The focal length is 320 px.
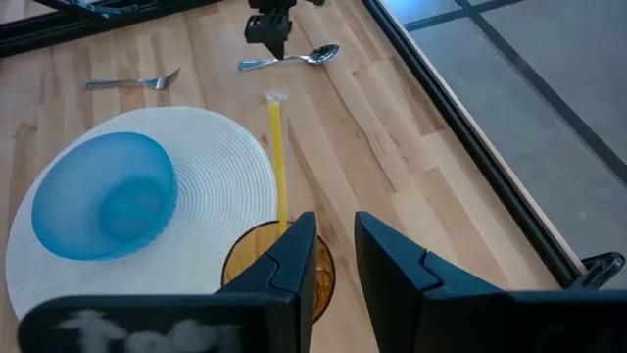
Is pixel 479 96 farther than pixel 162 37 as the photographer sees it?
Yes

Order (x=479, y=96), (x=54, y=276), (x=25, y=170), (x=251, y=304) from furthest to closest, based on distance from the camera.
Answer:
(x=479, y=96) → (x=25, y=170) → (x=54, y=276) → (x=251, y=304)

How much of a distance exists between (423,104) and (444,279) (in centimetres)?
49.6

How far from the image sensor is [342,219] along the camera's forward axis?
16.92 inches

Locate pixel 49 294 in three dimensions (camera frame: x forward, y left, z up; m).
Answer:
(0.394, 0.327, -0.149)

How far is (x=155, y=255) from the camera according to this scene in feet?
1.36

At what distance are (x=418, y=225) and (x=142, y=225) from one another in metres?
0.37

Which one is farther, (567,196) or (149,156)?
(567,196)

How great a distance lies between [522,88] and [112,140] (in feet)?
5.82

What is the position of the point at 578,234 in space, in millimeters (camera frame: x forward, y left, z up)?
(1220, -1031, -232)

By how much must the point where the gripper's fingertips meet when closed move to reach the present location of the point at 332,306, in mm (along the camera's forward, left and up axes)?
(270, -14, -138)

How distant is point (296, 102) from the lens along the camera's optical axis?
1.725ft

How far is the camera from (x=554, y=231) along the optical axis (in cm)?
39.7

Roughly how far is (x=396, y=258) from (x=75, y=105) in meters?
0.64

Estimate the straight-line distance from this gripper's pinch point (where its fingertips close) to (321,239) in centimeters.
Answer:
31.0

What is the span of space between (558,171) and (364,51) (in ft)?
4.11

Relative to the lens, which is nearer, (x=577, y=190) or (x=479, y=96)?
(x=577, y=190)

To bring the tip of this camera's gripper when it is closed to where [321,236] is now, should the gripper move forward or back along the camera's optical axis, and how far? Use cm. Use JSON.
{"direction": "forward", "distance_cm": 31.0}

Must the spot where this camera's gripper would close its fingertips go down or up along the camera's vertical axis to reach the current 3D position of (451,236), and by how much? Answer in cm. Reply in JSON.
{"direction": "down", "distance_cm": 6.2}

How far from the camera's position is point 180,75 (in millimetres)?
562

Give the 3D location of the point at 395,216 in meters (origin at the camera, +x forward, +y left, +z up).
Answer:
(0.429, -0.112, -0.055)

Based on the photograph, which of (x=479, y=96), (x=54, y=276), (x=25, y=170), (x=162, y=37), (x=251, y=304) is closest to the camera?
(x=251, y=304)

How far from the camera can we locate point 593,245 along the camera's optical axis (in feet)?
3.93

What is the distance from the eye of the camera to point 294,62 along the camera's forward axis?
56.8cm

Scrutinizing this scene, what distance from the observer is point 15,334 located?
376 millimetres

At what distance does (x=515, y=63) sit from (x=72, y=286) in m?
1.98

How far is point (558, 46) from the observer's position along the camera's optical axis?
168.4cm
